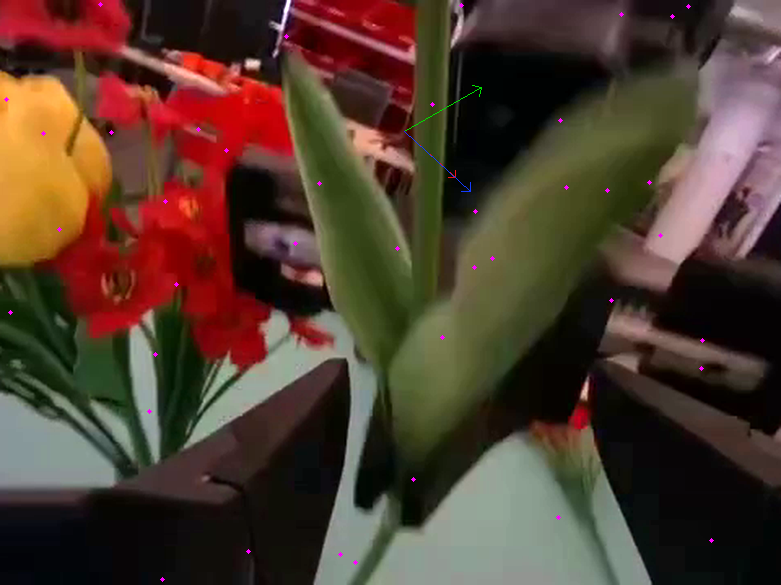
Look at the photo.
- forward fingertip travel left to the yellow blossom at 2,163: 0.036 metres
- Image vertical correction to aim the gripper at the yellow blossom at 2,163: up
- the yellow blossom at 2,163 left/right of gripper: left
